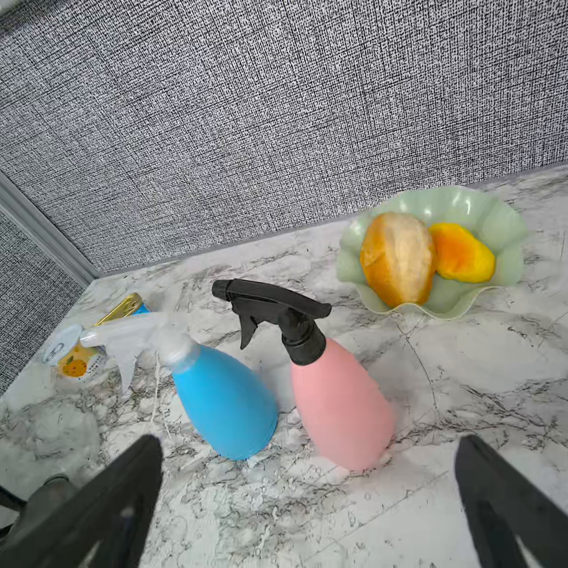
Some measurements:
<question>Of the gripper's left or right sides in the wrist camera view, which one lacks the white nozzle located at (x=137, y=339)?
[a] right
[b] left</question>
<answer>[a] right</answer>
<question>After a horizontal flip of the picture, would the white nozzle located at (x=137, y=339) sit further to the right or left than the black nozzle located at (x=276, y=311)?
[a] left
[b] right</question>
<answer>[b] right</answer>
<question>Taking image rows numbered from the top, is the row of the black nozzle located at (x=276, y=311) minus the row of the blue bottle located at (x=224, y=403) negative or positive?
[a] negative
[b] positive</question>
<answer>[a] negative</answer>
